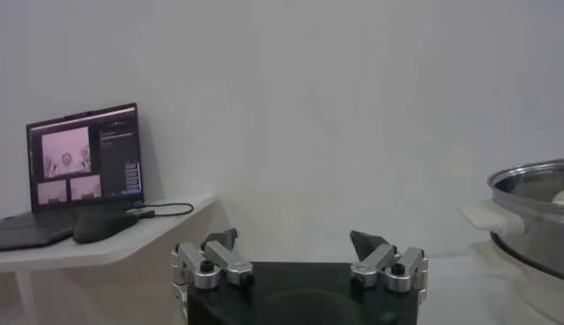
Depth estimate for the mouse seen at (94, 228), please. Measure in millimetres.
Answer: 458
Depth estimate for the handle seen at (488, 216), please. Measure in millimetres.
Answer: 340
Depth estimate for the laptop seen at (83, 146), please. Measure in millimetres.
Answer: 723
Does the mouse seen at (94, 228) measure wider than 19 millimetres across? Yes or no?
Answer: Yes.
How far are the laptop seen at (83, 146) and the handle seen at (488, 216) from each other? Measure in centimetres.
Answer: 84.6
